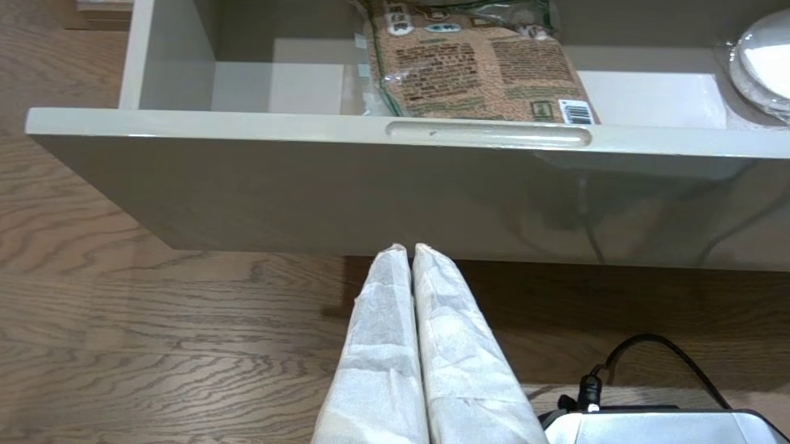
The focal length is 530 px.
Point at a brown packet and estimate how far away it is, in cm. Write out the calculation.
Location: (463, 63)
Edge pixels: (369, 60), (567, 58)
Apparent span = √((567 - 369)² + (60 - 58)²) = 198 px
Actual span ≈ 18.8 cm
Depth = focal length · actual span / apparent span = 530 · 18.8 / 198 = 50.3 cm
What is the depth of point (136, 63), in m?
0.393
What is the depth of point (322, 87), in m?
0.571
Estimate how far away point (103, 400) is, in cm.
88.9
